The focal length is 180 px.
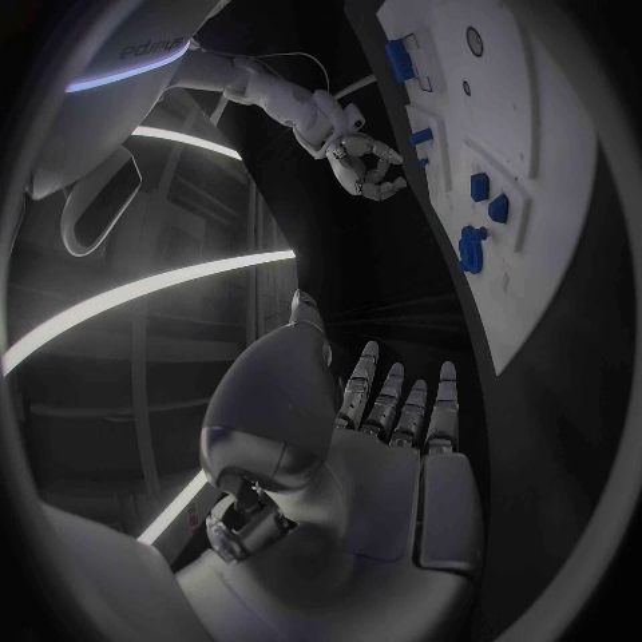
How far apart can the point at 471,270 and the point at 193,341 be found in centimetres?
250.7

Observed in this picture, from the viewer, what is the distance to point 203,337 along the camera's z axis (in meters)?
2.037

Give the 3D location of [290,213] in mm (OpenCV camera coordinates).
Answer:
(-295, -801, 1538)

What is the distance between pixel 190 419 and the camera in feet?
5.794

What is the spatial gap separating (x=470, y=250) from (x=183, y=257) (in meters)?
2.801

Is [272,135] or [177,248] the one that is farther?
[177,248]

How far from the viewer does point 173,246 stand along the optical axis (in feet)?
6.025

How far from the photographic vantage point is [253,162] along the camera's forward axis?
4.269ft

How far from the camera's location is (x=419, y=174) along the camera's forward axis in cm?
40.0

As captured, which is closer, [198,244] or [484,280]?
[484,280]

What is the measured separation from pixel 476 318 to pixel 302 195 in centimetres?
149.5

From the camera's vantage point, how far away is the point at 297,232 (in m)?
1.642

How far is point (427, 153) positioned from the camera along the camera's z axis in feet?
0.792

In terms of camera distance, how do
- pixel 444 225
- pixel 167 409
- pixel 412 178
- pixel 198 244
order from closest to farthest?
pixel 444 225 → pixel 412 178 → pixel 167 409 → pixel 198 244

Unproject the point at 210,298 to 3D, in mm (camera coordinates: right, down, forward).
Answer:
(-1503, -253, 2154)

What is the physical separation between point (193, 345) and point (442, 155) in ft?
8.240

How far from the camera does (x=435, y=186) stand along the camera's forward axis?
301 millimetres
